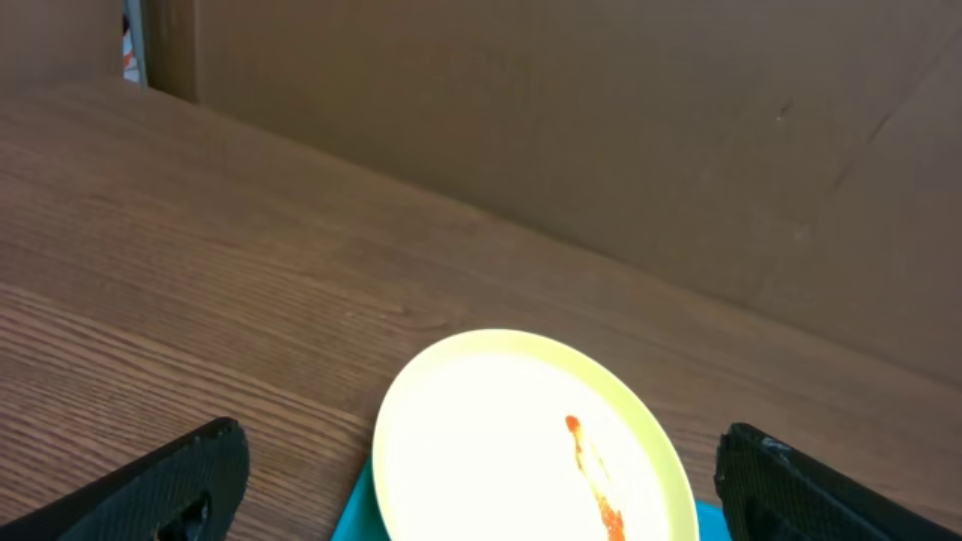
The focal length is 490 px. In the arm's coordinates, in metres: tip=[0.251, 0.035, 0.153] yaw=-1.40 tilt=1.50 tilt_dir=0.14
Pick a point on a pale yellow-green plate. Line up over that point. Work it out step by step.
Pale yellow-green plate: pixel (478, 475)
Spot straight below the gripper: below the image
Gap right in the image ≈ 0.051 m
Gap up in the image ≈ 0.115 m
Image right, in the arm's axes = (cos(yaw), sin(yaw)) = (cos(-1.40), sin(-1.40)) = (0.170, -0.985)
Image up, in the arm's axes = (-sin(yaw), cos(yaw)) = (0.985, 0.170)
Move = gap right × image right + gap up × image up = 0.051 × (0.170, -0.985) + 0.115 × (0.985, 0.170) = (0.122, -0.031) m
Goal = tip + move = (0.251, 0.035) + (0.122, -0.031) = (0.373, 0.004) m
Distance to move = √(0.122² + (-0.031)²) = 0.126 m
Lined up before moving (within 0.02 m)? 0.126 ≥ 0.02, so no
